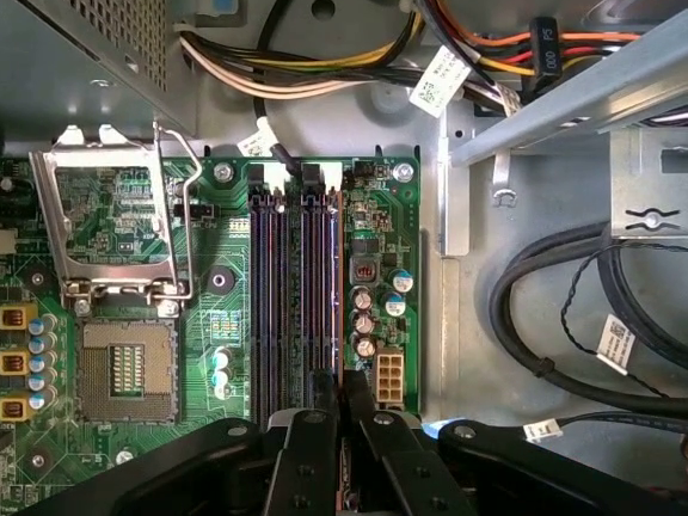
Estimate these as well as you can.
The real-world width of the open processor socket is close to 1.5 inches.
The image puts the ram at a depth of 7.2 inches.
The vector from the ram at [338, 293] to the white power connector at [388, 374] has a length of 1.4 inches.
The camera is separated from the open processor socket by 7.6 inches.
